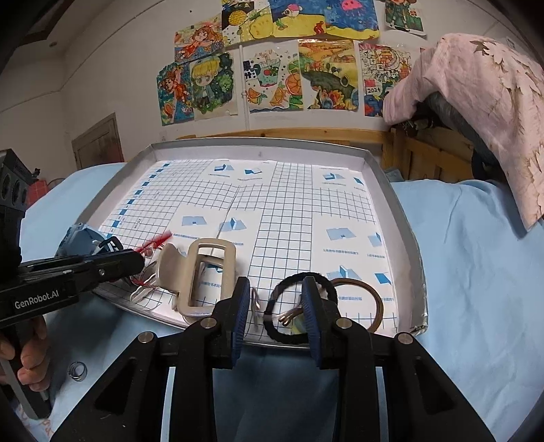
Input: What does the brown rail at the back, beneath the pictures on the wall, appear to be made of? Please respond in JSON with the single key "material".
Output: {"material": "wood"}
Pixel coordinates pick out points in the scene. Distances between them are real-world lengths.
Input: dist point (347, 340) to point (404, 75)? Reply in plain English.
Output: Going straight from point (347, 340) to point (404, 75) covers 1090 millimetres.
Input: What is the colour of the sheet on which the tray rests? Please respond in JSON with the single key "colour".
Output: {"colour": "light blue"}
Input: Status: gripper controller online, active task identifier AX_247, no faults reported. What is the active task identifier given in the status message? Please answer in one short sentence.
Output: The active task identifier is AX_247.
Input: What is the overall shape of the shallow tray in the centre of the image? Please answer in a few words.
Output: Rectangular with rounded corners
